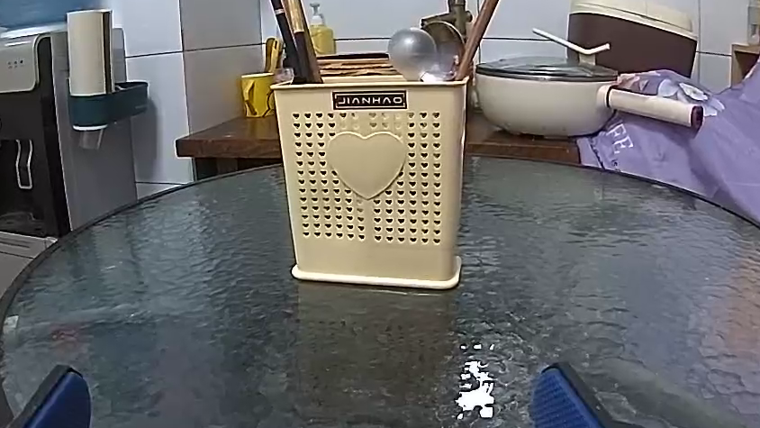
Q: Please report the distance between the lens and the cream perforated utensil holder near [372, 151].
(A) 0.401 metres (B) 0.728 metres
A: (A)
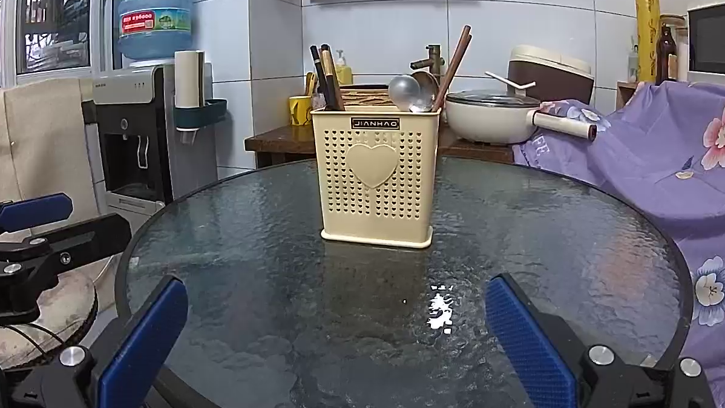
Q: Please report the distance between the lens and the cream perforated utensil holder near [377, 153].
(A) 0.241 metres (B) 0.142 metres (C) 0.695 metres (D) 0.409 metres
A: (D)
